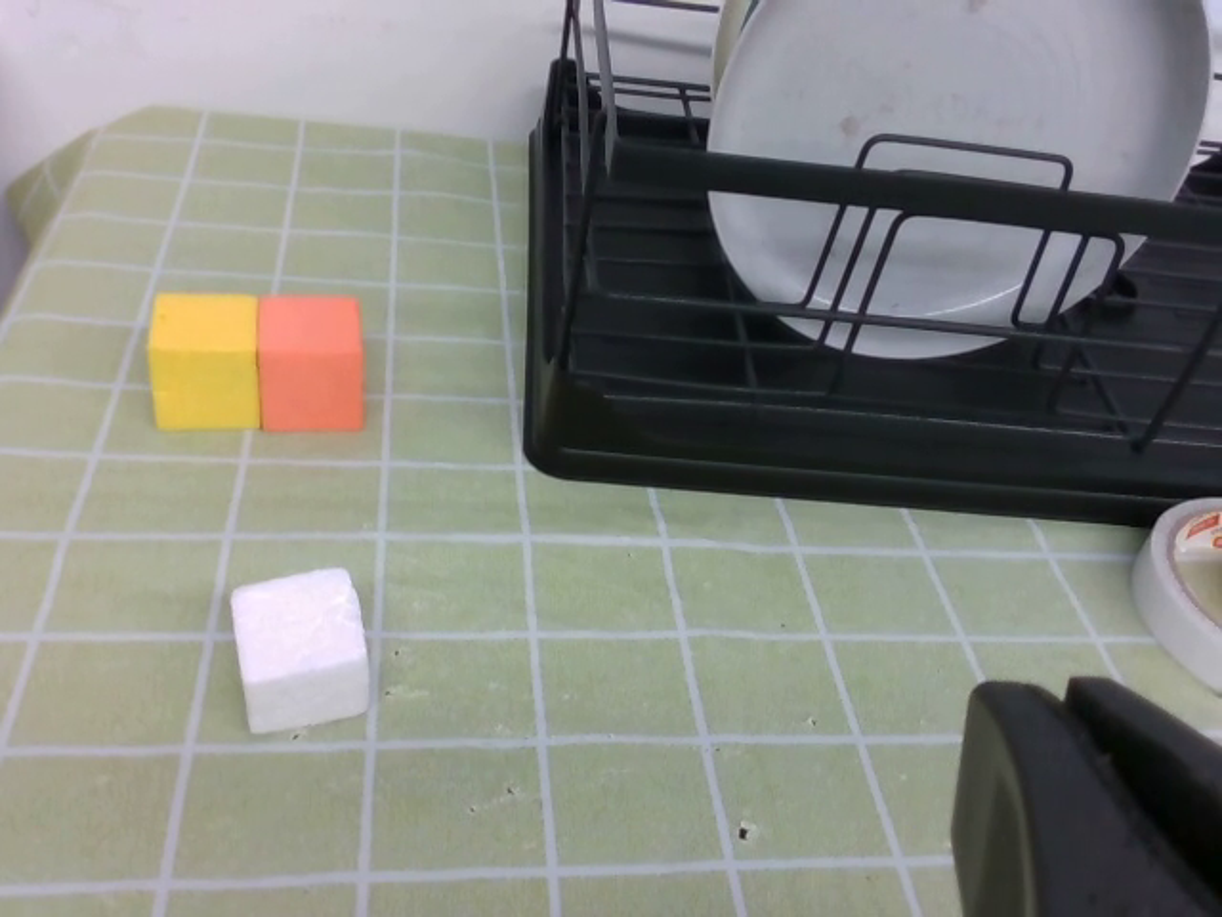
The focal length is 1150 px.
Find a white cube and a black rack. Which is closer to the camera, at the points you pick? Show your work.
White cube: at (298, 629), depth ~ 33.8 cm
Black rack: at (669, 381), depth ~ 44.0 cm
Comparison: 33.8 < 44.0
Closer: white cube
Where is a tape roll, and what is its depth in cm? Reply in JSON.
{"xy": [1177, 564], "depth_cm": 43.5}
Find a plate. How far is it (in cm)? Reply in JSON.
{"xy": [1089, 81], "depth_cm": 47.3}
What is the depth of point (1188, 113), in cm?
46.4
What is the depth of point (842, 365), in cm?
46.2
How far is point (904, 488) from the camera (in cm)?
45.8
